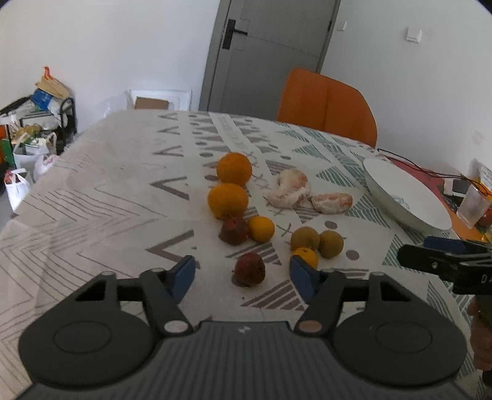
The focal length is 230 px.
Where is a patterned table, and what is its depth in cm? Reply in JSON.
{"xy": [101, 185], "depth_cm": 22.2}
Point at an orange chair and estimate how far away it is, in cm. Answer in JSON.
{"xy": [327, 106], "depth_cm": 82.1}
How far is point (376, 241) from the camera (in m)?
0.254
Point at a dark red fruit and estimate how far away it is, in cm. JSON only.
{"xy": [248, 269], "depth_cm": 16.6}
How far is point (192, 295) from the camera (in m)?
0.155
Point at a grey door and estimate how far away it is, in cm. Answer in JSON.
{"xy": [271, 52], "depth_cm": 142.5}
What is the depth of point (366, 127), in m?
0.823
